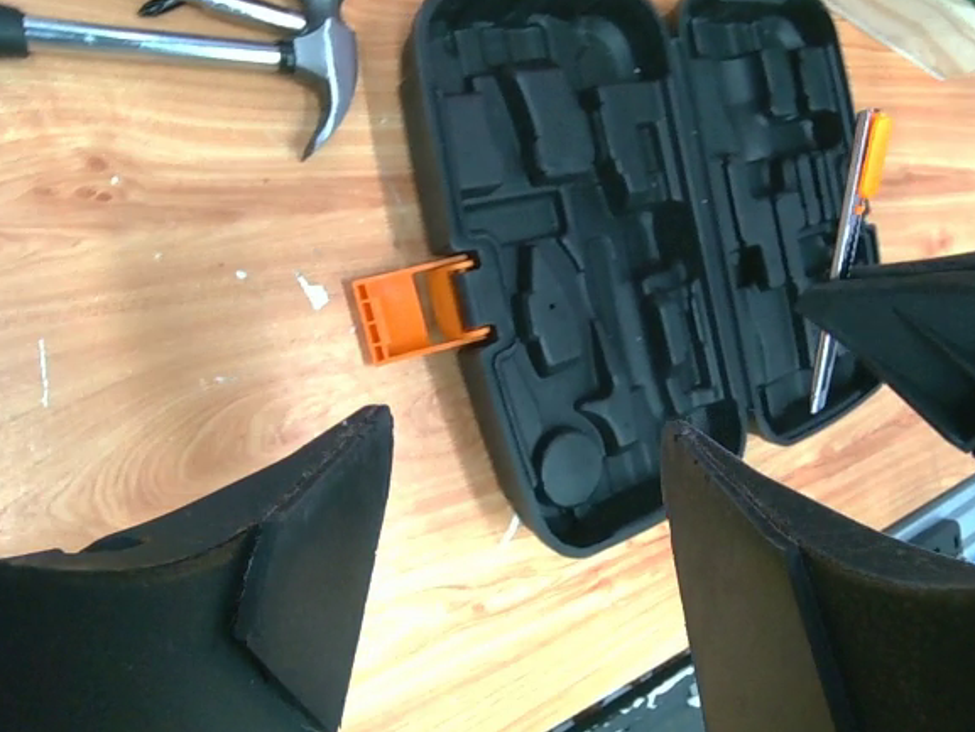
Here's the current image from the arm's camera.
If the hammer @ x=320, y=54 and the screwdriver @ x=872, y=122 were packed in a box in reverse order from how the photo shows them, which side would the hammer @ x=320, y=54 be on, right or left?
Right.
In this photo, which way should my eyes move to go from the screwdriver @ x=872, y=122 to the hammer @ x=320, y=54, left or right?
Left.
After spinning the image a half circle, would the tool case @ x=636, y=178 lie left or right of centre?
Left.
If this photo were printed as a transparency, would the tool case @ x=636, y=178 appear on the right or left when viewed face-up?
Right.
